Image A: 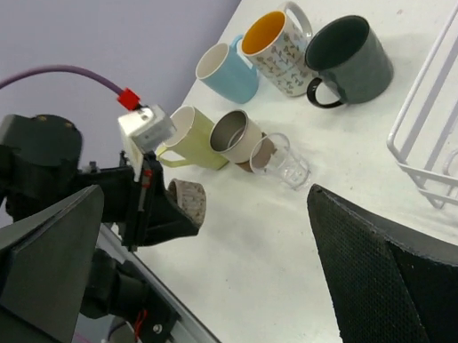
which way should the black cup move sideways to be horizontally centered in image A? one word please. left
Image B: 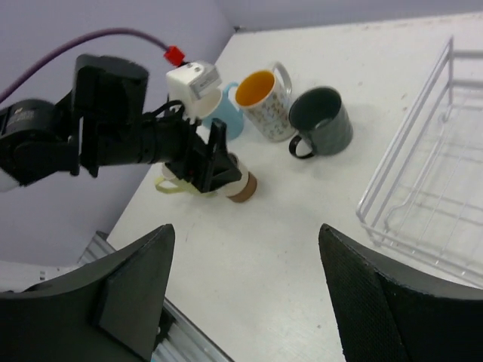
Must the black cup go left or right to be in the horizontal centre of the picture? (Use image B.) left
